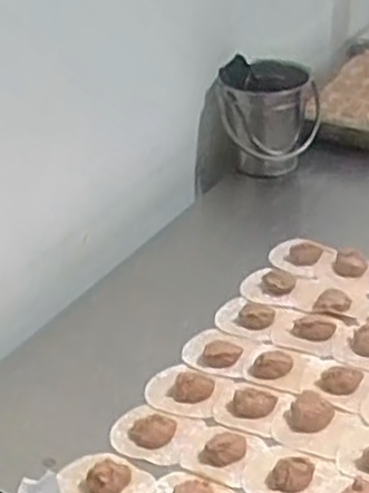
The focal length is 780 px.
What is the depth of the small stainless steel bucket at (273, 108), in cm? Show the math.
Opposite edges: (267, 58), (266, 177)
True span ≈ 18.0 cm
Span in pixels = √((267 - 266)² + (177 - 58)²) = 119 px
Depth = focal length × true span / span in pixels = 780 × 18.0 / 119 = 118.0 cm
